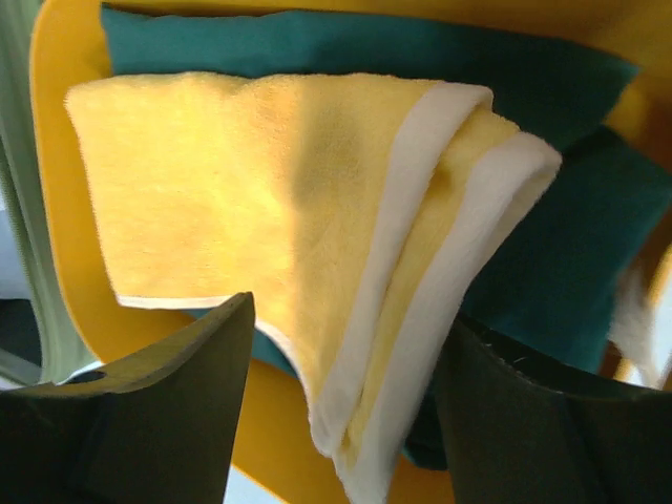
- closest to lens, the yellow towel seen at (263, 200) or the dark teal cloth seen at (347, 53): dark teal cloth
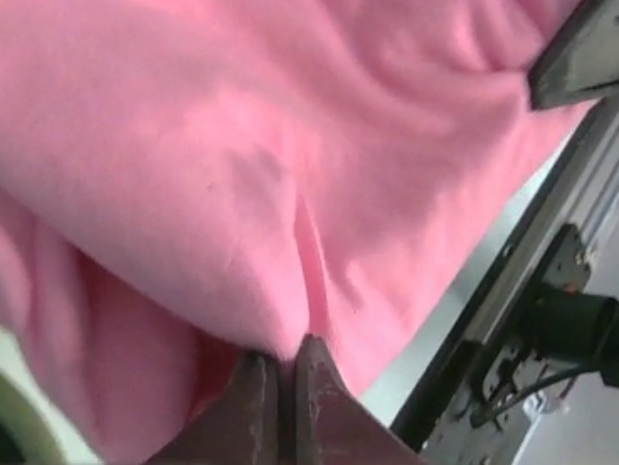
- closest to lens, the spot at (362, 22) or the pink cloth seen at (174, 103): pink cloth seen at (174, 103)
